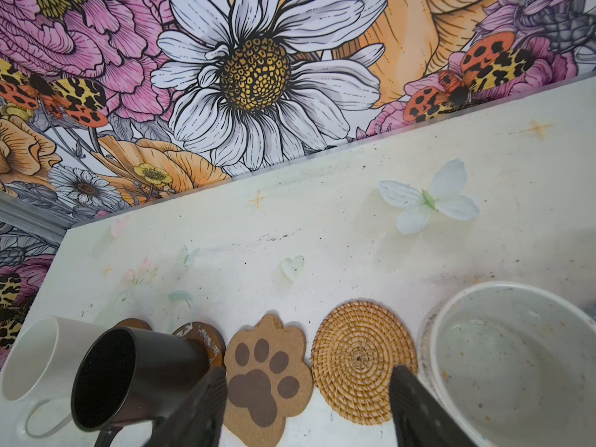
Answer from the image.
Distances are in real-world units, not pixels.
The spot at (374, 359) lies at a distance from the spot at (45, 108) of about 54.6 centimetres.
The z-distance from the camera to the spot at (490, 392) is 19.7 centimetres.
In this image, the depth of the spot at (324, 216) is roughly 35.1 centimetres.
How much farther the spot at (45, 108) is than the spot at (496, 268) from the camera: 14.7 centimetres.
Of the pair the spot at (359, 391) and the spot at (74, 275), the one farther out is the spot at (74, 275).
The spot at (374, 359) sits 24.3 centimetres from the camera.
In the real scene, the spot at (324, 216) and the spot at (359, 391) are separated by 20.1 centimetres, point to point.
